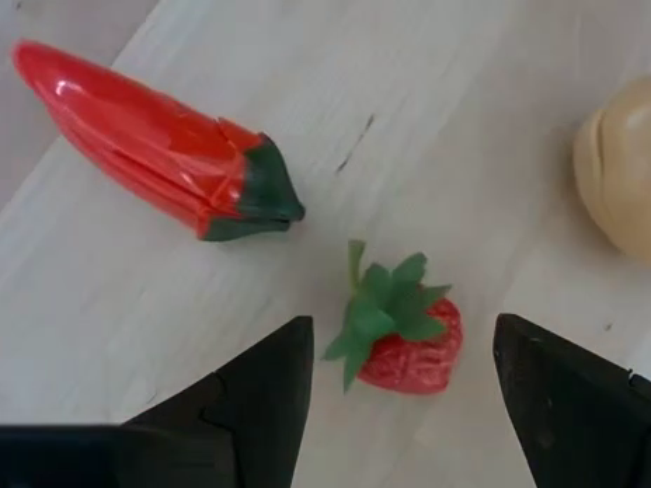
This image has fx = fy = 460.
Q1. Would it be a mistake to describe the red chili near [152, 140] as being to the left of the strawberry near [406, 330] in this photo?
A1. no

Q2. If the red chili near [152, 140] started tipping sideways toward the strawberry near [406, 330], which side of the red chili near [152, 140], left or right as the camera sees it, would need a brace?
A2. right

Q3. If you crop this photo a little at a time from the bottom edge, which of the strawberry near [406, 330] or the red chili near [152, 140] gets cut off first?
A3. the strawberry

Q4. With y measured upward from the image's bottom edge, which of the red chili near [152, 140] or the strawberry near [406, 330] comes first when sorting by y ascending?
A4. the strawberry

